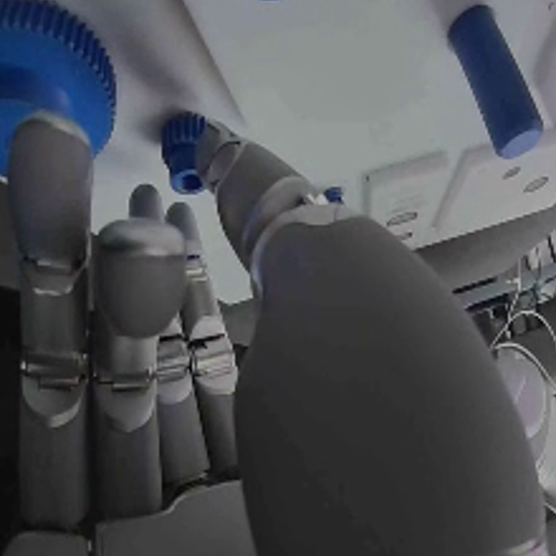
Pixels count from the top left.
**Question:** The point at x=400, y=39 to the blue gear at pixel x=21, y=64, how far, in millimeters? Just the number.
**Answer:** 112

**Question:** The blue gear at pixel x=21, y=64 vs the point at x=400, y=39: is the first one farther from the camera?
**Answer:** No

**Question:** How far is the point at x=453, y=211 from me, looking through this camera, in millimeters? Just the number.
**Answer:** 246

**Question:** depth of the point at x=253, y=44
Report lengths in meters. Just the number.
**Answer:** 0.088

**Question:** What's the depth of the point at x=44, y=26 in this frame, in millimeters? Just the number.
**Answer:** 67

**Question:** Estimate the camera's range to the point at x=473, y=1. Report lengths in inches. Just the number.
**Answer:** 3.2

